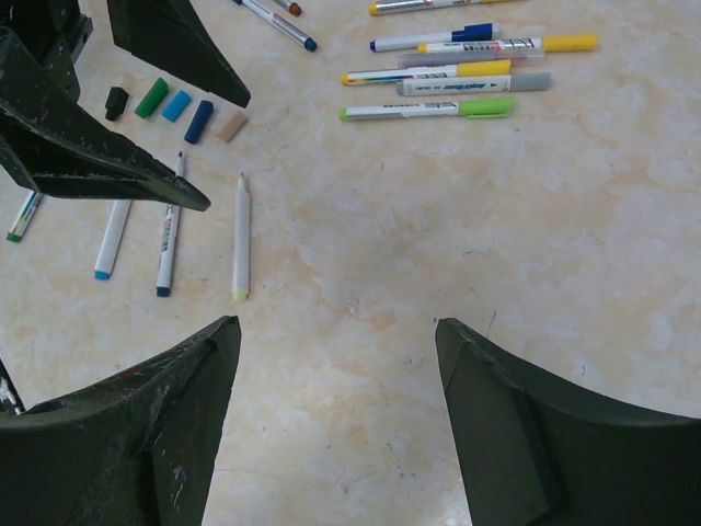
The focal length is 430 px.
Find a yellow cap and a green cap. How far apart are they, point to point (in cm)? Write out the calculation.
Yellow cap: pixel (571, 43), depth ≈ 34.2 cm
Green cap: pixel (485, 109), depth ≈ 34.1 cm
Difference across the image ≈ 8.9 cm
Depth difference = 34.2 - 34.1 = 0.1 cm
Total distance = √(difference across the image² + depth difference²) = √(8.9² + 0.1²) = 8.9 cm
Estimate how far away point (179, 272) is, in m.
0.366
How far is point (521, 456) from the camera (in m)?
0.081
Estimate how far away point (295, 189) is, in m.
0.365
